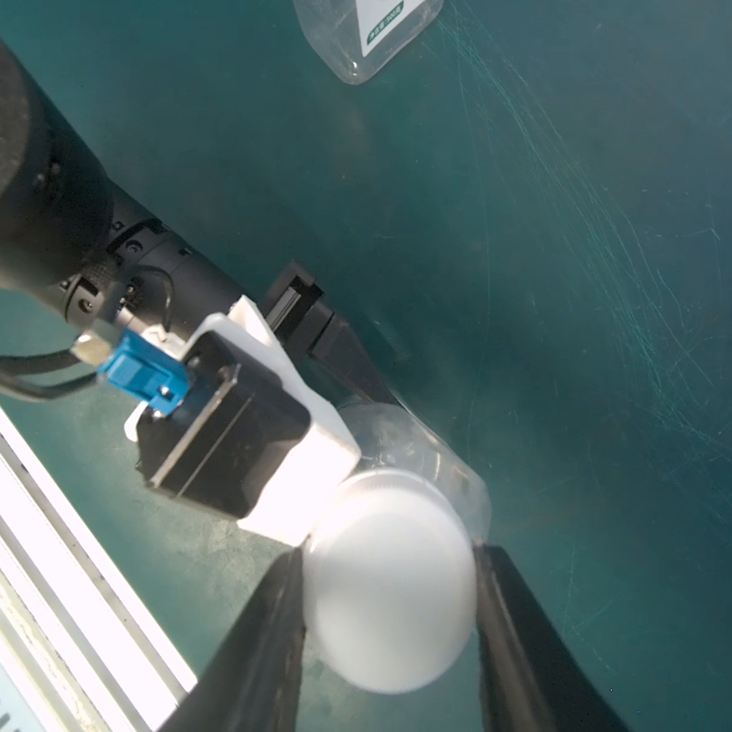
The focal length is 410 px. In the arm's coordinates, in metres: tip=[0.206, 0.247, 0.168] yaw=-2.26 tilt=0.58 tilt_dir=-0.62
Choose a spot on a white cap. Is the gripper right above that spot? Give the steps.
White cap: at (388, 582)
Where the gripper would land: (377, 577)
Error right in the picture ~ 0.003 m
Error up in the picture ~ 0.003 m
Picture right, in the arm's axes = (cos(yaw), sin(yaw)) = (cos(-2.26), sin(-2.26)) = (-0.636, -0.772)
Picture up, in the arm's axes = (-sin(yaw), cos(yaw)) = (0.772, -0.636)
Move = error right * picture right + error up * picture up = 0.003 * (-0.636, -0.772) + 0.003 * (0.772, -0.636) = (0.000, -0.004) m
Target = tip + move = (0.206, 0.247) + (0.000, -0.004) = (0.206, 0.243) m
Length of the move = sqrt(0.000**2 + (-0.004)**2) = 0.004 m
Lined up (within 0.02 m)? 0.004 < 0.02, so yes
